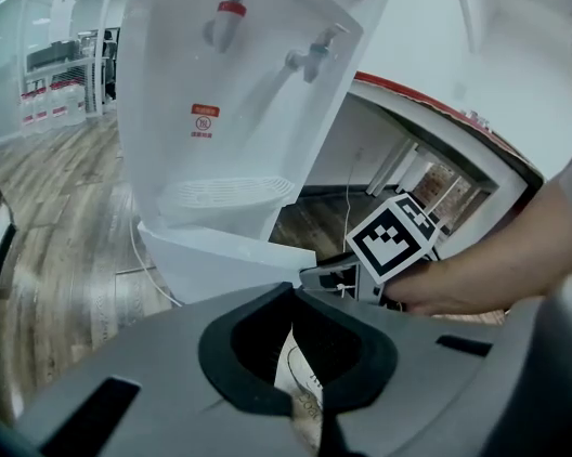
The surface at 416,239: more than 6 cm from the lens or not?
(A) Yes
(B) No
A
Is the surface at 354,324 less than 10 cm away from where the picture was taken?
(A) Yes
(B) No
A
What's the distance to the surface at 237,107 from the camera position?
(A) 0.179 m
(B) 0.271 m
A
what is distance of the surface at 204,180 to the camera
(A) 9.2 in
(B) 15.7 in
A
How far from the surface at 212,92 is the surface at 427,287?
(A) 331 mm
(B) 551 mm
A
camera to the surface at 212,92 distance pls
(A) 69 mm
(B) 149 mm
B
